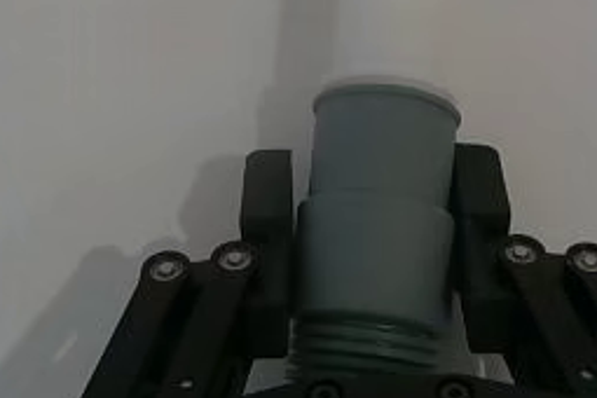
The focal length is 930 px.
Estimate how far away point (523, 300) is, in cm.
14.5
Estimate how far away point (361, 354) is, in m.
0.149
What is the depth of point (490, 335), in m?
0.151
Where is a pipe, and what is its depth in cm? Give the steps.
Pixel: (375, 218)
Opposite edges: (301, 224), (453, 233)
Apparent span = sqrt((453 - 301)^2 + (233 - 224)^2) = 152 px
True span: about 2.6 cm
Distance = focal length * true span / apparent span = 930 * 2.6 / 152 = 15.9 cm
